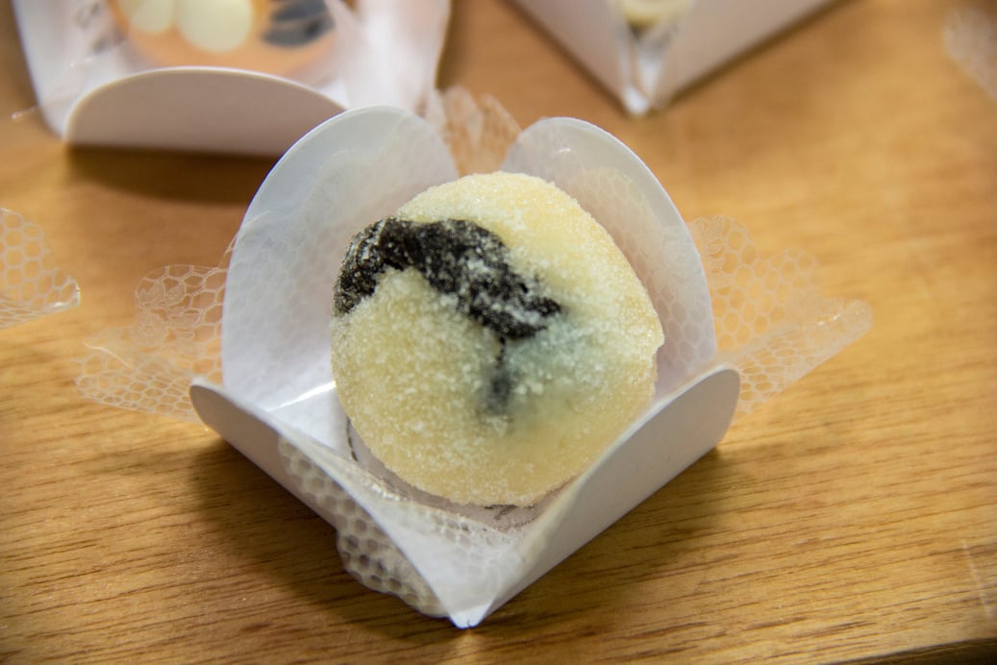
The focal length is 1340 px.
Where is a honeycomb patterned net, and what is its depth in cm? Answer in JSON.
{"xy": [191, 316], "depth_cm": 14.1}
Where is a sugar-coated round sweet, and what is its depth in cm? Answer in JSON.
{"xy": [489, 340], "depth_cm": 12.6}
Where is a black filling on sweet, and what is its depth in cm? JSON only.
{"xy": [454, 275], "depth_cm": 12.7}
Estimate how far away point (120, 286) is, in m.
0.158
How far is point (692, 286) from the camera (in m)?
0.135
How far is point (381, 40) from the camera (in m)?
0.182
